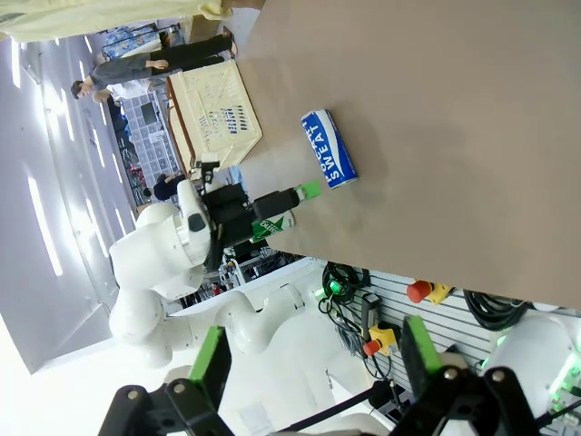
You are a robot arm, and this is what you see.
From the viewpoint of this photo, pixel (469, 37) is 9.9 inches away.
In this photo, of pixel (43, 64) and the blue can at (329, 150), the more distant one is pixel (43, 64).
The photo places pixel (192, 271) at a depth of 19.5 inches.
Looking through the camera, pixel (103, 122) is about 168.6 inches away.
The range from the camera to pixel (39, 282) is 75.5 inches.
